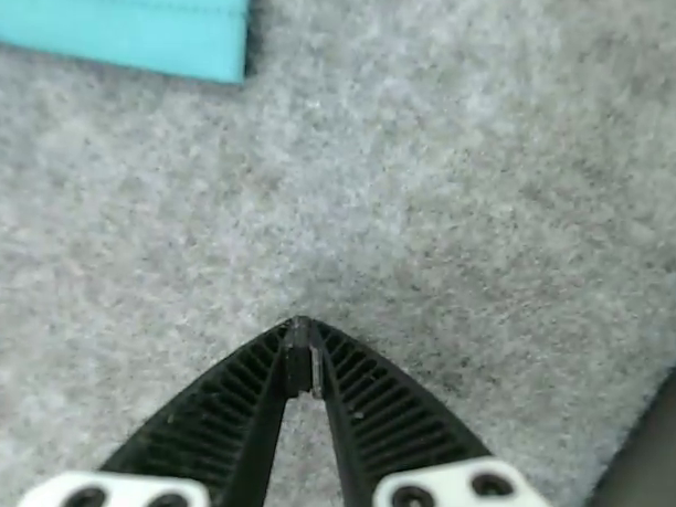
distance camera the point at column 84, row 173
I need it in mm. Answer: About 106 millimetres.
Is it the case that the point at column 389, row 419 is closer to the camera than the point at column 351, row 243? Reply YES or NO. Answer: YES.
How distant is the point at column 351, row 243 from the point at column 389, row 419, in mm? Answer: About 39 millimetres.
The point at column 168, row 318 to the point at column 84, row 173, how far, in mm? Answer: About 36 millimetres.
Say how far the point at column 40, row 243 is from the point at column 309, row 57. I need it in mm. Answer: About 71 millimetres.
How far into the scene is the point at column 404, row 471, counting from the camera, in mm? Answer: About 79 millimetres.
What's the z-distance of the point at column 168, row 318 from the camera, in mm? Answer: About 115 millimetres.
